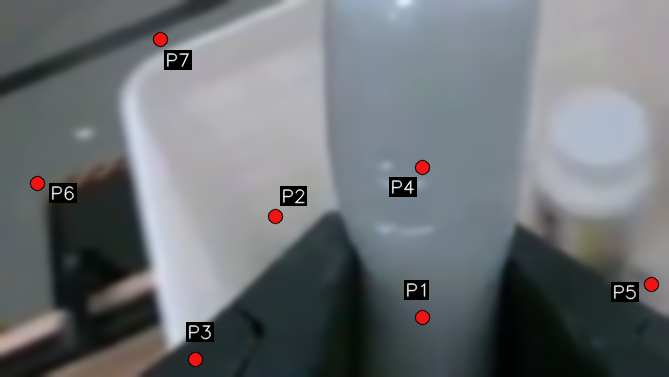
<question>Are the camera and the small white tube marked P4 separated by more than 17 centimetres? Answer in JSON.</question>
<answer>{"estimate": false}</answer>
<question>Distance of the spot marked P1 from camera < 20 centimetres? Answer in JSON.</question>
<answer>{"estimate": true}</answer>
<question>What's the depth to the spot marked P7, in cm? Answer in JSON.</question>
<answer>{"estimate_cm": 193.5}</answer>
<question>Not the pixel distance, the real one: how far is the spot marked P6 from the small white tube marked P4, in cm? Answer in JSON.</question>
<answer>{"estimate_cm": 182.4}</answer>
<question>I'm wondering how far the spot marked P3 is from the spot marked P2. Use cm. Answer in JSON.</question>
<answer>{"estimate_cm": 40.2}</answer>
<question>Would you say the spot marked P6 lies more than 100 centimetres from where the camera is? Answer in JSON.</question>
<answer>{"estimate": true}</answer>
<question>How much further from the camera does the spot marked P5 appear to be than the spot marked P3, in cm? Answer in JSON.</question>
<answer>{"estimate_cm": 39.5}</answer>
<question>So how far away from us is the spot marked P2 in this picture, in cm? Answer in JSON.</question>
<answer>{"estimate_cm": 46.8}</answer>
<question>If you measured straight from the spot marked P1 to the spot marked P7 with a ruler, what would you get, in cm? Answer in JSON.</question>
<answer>{"estimate_cm": 194.5}</answer>
